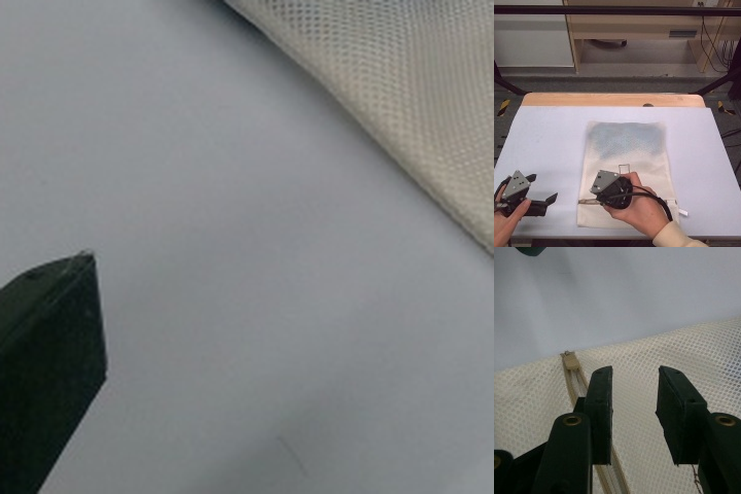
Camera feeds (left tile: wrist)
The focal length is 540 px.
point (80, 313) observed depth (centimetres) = 9
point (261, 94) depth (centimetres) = 25
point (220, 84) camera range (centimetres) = 25
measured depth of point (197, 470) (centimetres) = 15
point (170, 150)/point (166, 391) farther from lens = point (170, 150)
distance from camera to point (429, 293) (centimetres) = 17
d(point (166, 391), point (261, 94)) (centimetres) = 15
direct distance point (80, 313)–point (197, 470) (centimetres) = 8
